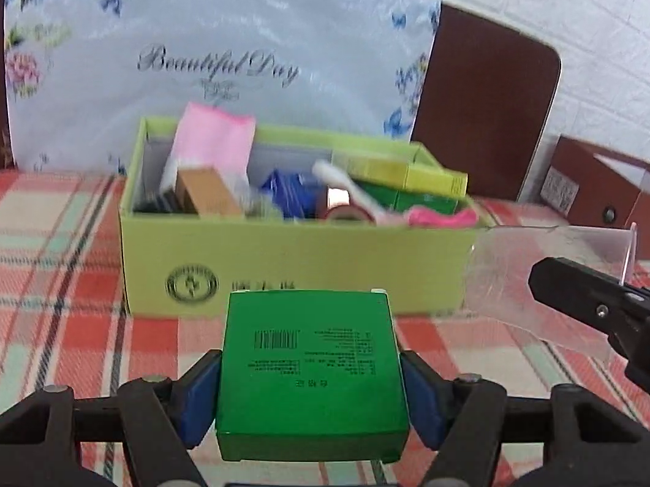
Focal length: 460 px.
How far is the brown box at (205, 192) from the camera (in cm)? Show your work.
Physical size ~ 4.1 cm
Endpoints: (176, 192), (230, 192)
Size in the image = 230 - 176 = 54 px
Distance = focal length * physical size / size in the image = 460 * 4.1 / 54 = 34.9 cm
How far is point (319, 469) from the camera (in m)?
0.244
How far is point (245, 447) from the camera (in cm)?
12.2
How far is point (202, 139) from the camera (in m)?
0.383
